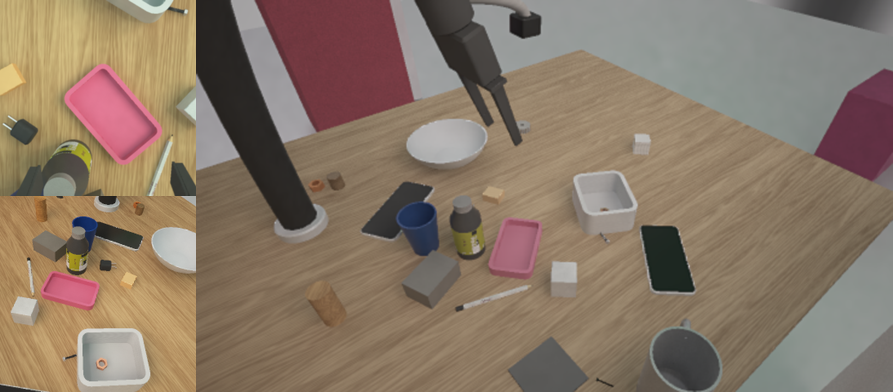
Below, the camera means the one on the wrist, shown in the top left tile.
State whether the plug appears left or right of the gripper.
left

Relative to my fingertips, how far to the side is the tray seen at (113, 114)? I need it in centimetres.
My estimate is 1.5 cm to the right.

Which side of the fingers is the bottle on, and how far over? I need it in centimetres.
3.7 cm to the left to line up with the bottle.

